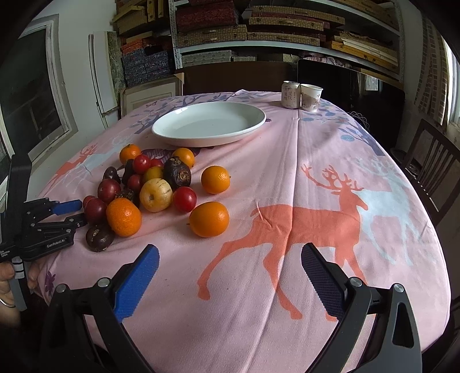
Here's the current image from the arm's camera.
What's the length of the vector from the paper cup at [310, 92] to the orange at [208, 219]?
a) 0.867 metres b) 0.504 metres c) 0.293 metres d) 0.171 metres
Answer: b) 0.504 metres
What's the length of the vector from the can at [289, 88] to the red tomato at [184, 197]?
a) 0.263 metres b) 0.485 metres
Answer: b) 0.485 metres
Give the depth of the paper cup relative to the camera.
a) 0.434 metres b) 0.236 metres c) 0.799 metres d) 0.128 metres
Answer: a) 0.434 metres
